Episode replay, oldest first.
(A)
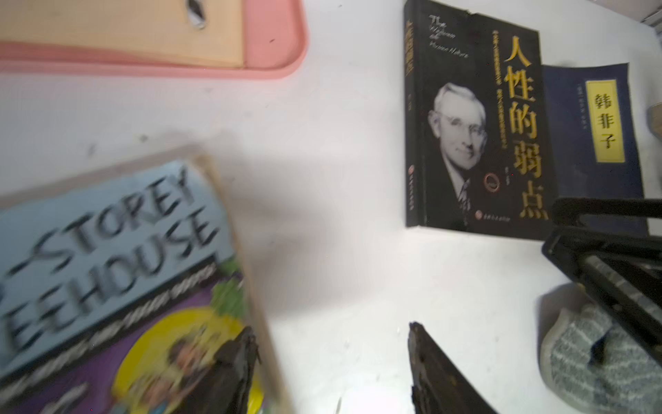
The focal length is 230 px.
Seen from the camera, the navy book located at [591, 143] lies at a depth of 26 centimeters.
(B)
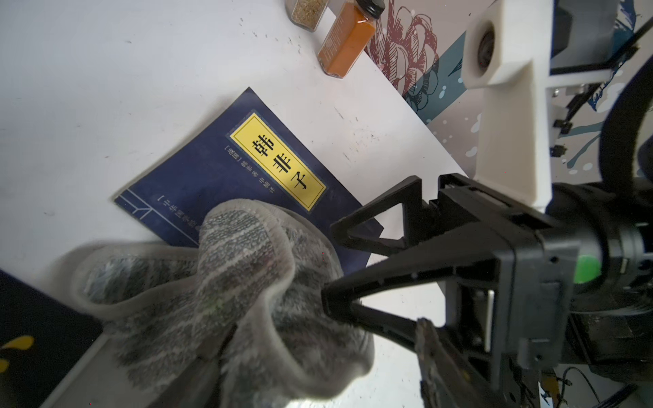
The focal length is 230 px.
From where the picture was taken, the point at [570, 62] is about 9 centimeters away.
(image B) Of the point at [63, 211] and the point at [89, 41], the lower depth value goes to the point at [63, 211].
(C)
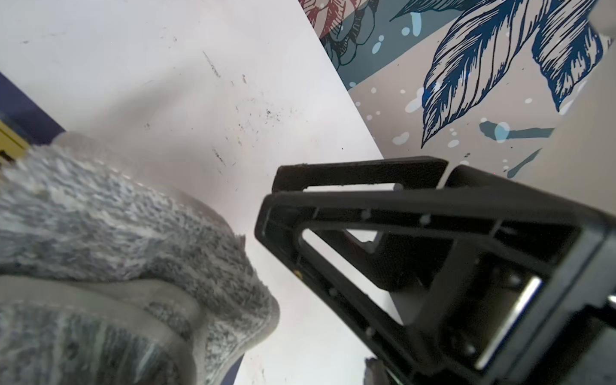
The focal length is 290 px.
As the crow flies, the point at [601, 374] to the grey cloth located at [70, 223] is 15 centimeters.
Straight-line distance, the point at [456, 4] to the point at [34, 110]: 48 centimeters.
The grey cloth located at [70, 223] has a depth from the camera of 8 centimeters.
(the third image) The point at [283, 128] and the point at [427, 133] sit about 32 centimeters from each other.
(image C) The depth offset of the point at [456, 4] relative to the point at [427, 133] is -9 centimeters.
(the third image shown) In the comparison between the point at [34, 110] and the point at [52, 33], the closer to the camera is the point at [34, 110].
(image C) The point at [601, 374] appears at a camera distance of 7 centimeters.
